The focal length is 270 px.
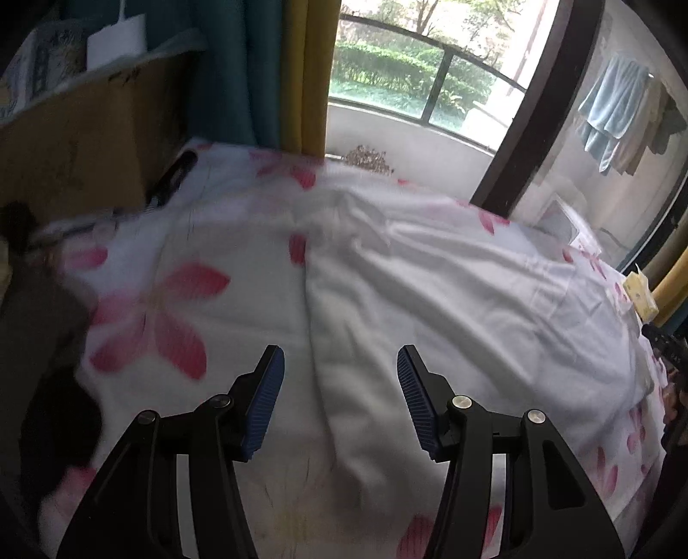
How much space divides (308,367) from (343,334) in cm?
3.1

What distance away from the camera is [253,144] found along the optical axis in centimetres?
26.5

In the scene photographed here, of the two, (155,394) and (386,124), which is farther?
(386,124)

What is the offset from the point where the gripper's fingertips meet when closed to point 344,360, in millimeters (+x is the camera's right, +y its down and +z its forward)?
(3, 11, 19)

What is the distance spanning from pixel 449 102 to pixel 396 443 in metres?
1.939

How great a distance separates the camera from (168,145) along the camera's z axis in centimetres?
21.2

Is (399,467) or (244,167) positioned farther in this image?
(244,167)

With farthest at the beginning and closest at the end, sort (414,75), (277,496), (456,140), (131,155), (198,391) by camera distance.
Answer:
(456,140) → (414,75) → (131,155) → (198,391) → (277,496)

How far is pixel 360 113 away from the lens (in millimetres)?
1396

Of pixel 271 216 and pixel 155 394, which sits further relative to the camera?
pixel 271 216

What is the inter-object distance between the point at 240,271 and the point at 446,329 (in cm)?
15.4

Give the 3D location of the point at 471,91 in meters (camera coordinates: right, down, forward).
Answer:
(0.894, -1.296, 1.280)

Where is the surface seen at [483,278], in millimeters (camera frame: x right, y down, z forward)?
(142, -4, 235)

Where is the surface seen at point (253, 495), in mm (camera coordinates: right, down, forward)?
(-42, 102, 92)

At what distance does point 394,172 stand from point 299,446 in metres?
1.830

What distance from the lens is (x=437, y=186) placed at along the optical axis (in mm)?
1766

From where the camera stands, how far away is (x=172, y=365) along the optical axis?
0.121 metres

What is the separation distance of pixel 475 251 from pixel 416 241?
3.01 inches

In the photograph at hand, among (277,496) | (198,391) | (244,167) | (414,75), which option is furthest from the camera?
(414,75)

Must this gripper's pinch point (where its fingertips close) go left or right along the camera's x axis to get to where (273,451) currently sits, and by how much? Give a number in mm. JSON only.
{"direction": "left", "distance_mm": 33}

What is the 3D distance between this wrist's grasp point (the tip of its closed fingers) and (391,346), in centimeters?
4.5

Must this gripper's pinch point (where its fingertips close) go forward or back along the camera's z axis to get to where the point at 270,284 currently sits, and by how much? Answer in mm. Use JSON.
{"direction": "forward", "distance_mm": 42}

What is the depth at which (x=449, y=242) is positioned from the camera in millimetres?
255

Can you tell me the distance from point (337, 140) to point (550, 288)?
1.581 meters

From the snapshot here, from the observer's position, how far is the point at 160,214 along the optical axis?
0.608 feet

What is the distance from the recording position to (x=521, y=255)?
28.7 cm

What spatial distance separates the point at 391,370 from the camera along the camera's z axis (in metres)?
0.148
